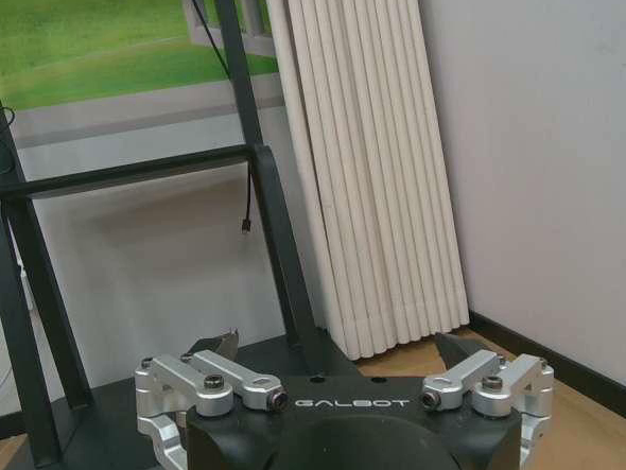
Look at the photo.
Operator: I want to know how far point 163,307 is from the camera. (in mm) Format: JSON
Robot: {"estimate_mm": 1081}
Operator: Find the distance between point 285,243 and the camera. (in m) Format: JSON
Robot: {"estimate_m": 0.857}
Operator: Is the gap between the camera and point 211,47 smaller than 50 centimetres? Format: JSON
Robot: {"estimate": false}
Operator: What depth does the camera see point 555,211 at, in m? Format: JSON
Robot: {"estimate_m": 0.776}
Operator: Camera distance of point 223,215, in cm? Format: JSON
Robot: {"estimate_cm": 108.7}
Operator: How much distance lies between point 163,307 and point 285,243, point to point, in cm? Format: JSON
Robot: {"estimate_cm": 43.7}
